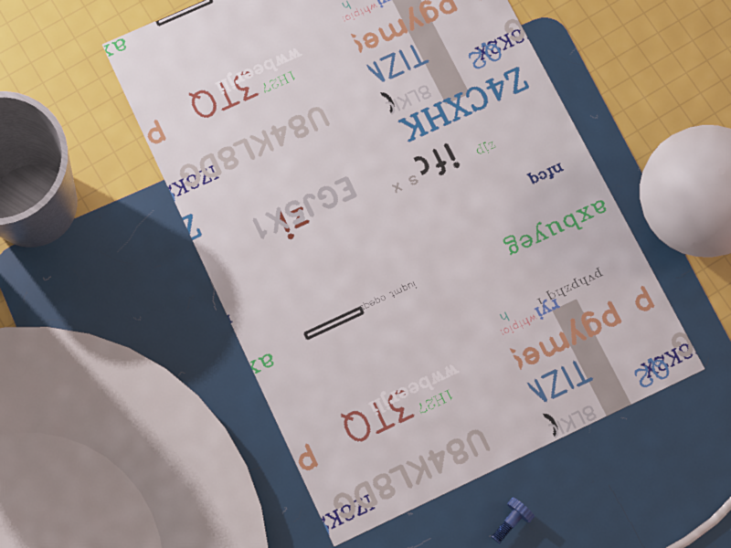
- camera-to-ball located at column 691, row 191 distance: 74.5 cm
- the bolt located at column 513, row 519 depth from viewpoint: 75.9 cm
- pixel column 187, row 396 distance to camera: 76.9 cm
